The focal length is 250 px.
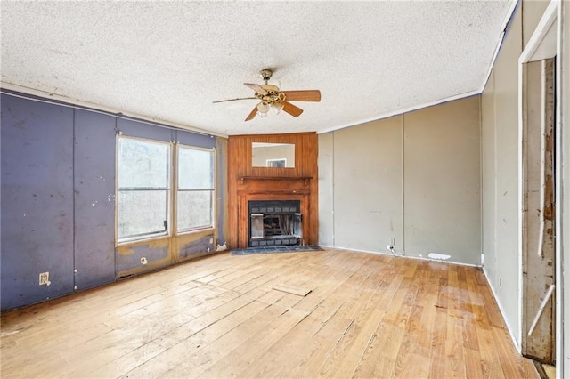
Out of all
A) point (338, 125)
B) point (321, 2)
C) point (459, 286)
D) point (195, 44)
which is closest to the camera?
point (321, 2)

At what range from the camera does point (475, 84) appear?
10.6 feet

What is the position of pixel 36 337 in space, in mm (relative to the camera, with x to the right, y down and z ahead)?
(-2128, 1268, 2129)

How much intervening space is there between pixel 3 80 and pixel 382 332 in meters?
4.44

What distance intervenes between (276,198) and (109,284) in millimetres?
3093

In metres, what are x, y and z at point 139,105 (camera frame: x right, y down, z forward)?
(-1.99, -1.15, 3.41)

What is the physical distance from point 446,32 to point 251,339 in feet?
9.80

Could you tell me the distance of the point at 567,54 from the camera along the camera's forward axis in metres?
1.05

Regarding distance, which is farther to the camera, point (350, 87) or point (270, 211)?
point (270, 211)

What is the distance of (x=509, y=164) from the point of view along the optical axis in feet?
6.70

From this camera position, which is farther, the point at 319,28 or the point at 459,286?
the point at 459,286

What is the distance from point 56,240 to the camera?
2.98 metres

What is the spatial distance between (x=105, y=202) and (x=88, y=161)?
0.58 m

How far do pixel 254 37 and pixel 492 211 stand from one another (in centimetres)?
300

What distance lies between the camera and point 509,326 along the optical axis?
2.09 meters

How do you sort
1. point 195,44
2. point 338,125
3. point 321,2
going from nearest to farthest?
point 321,2
point 195,44
point 338,125

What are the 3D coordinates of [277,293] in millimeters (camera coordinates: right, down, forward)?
(-90, 1230, 2951)

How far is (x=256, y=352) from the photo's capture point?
6.15 feet

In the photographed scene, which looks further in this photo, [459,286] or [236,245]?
[236,245]

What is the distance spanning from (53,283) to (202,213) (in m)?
2.31

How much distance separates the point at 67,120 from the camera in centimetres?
308

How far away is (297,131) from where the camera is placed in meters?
5.23

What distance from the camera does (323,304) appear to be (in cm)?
264
